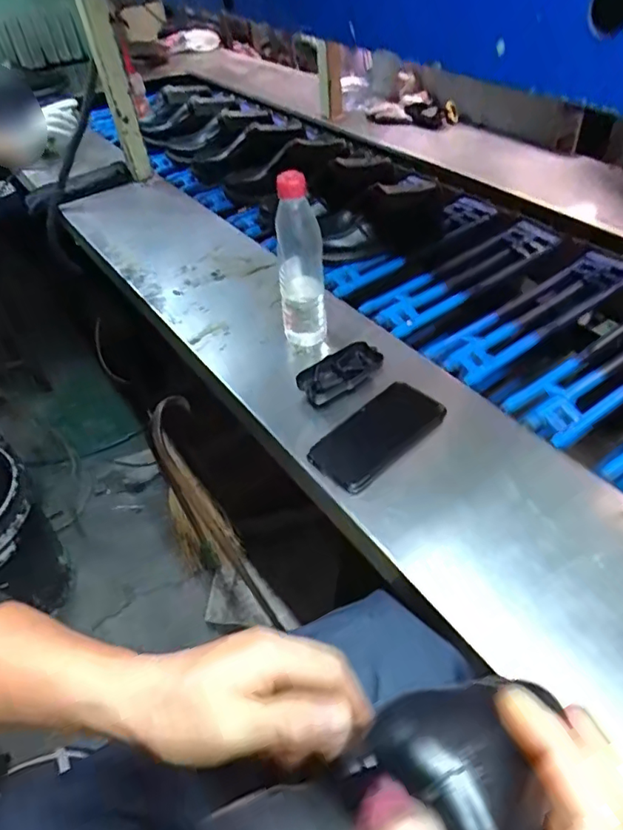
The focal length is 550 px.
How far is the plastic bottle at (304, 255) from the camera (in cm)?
69.2
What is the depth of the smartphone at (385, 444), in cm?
61.7
